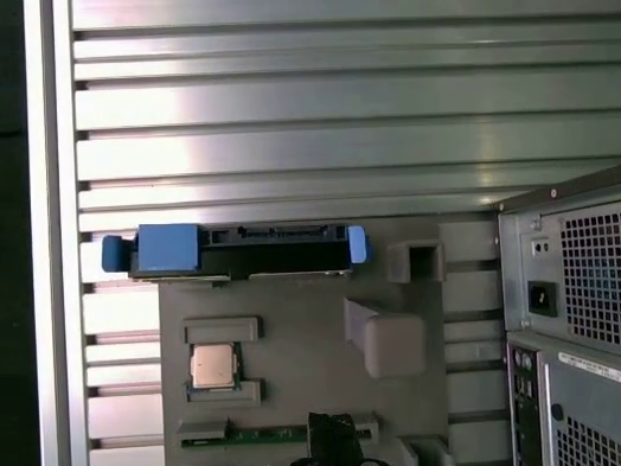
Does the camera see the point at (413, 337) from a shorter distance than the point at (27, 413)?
Yes

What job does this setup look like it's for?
Assembling or servicing a computer

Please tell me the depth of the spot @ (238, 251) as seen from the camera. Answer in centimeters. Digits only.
21.1

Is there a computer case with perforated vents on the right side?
Yes, a metal case with mesh vents is on the right.

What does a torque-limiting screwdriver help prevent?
Overtightening screws

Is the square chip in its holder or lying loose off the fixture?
In its holder

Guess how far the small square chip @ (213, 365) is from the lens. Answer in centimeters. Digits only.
34.1

